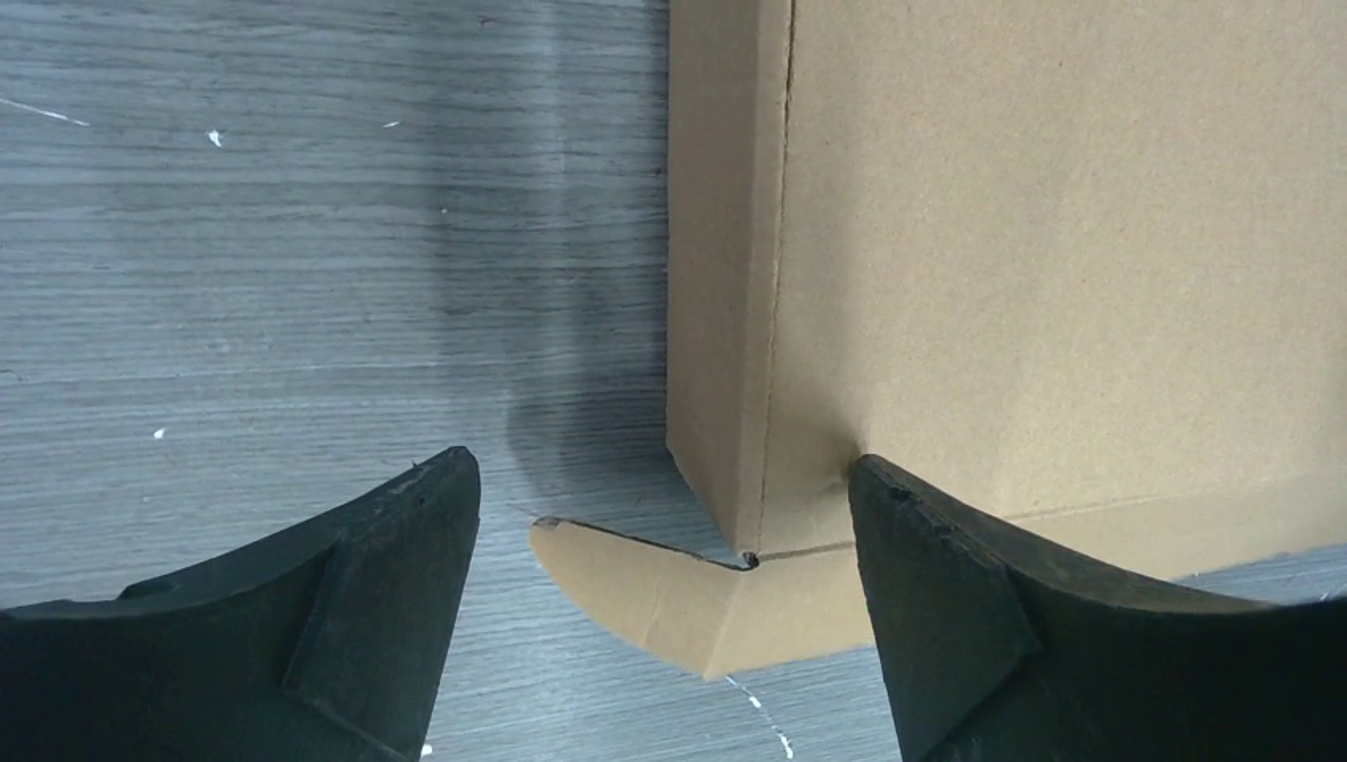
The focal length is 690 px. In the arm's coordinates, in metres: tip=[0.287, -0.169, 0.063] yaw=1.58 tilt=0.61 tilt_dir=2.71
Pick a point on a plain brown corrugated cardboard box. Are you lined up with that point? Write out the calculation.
Plain brown corrugated cardboard box: pixel (1007, 253)
Going straight down, the gripper lands at: (612, 393)
Error right in the picture ≈ 0.069 m
Error up in the picture ≈ 0.046 m
Picture right, in the arm's axes = (cos(yaw), sin(yaw)) = (cos(1.58), sin(1.58)) = (-0.009, 1.000)
Picture up, in the arm's axes = (-sin(yaw), cos(yaw)) = (-1.000, -0.009)
Move = error right × picture right + error up × picture up = 0.069 × (-0.009, 1.000) + 0.046 × (-1.000, -0.009) = (-0.047, 0.069) m
New position = tip + move = (0.287, -0.169) + (-0.047, 0.069) = (0.240, -0.100) m
Distance to move = √((-0.047)² + 0.069²) = 0.083 m
Lined up (within 0.02 m)? 0.083 ≥ 0.02, so no
